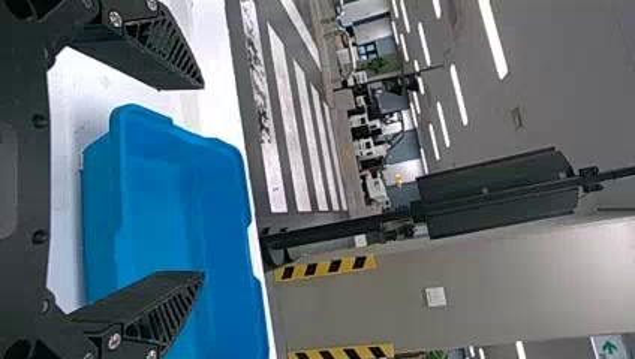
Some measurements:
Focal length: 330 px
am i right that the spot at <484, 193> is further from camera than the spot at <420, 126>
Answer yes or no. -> No.
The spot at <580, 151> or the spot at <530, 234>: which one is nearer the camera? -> spot at <530, 234>
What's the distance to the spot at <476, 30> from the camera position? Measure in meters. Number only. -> 4.86
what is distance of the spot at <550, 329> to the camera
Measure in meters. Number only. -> 2.08
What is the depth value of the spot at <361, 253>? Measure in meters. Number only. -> 2.57
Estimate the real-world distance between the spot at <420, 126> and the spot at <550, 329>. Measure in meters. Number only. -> 6.55
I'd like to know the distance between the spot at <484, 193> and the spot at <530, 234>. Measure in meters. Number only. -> 0.90
